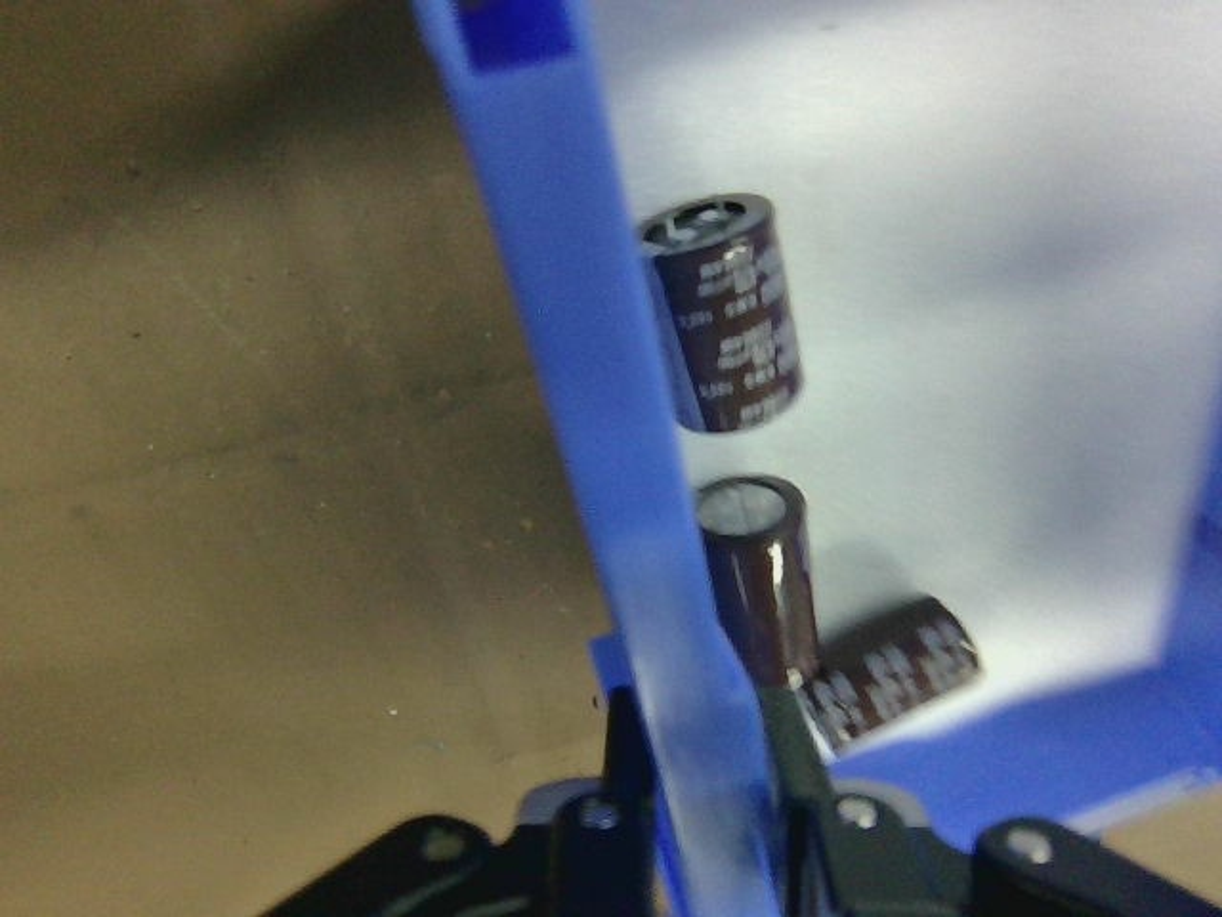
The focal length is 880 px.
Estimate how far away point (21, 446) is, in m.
0.232
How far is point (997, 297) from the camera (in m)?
0.248
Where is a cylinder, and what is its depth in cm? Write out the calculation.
Pixel: (715, 272)
Opposite edges: (702, 200), (745, 427)
Apparent span = sqrt((745 - 702)^2 + (427 - 200)^2) = 231 px
Real span: about 5.5 cm
Distance = focal length * real span / apparent span = 880 * 5.5 / 231 = 21.0 cm
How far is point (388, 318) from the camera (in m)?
0.231
